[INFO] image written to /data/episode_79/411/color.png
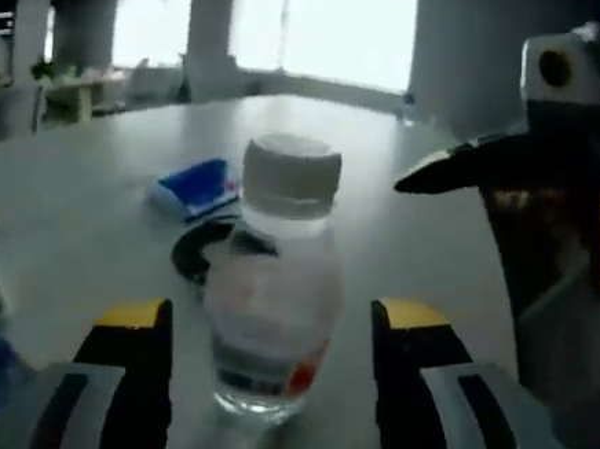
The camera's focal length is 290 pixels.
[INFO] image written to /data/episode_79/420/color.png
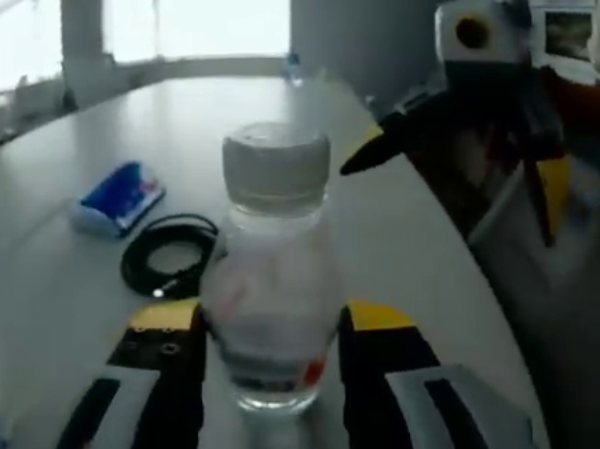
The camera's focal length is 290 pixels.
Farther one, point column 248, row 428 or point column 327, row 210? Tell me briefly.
point column 327, row 210

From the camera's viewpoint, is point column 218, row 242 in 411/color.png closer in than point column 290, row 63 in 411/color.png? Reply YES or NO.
YES

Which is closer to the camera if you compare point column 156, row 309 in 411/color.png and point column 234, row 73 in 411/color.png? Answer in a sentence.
The closer one is point column 156, row 309 in 411/color.png.

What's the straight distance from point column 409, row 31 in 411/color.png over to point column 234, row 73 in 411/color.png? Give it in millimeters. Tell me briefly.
Close to 1357 mm.

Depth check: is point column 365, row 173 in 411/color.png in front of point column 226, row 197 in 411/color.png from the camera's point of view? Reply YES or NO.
NO

